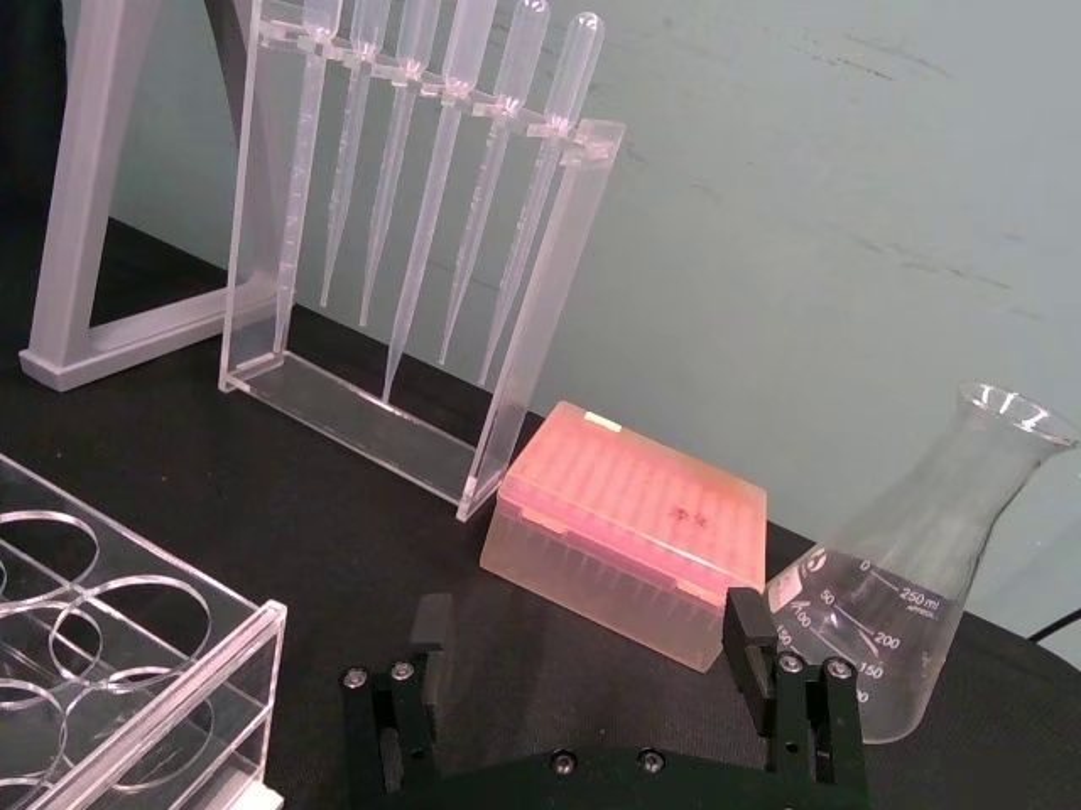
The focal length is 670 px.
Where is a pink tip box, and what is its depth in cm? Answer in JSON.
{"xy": [613, 523], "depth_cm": 28.1}
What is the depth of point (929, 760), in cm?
29.2
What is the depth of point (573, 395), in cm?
75.9
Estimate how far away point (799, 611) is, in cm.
29.2
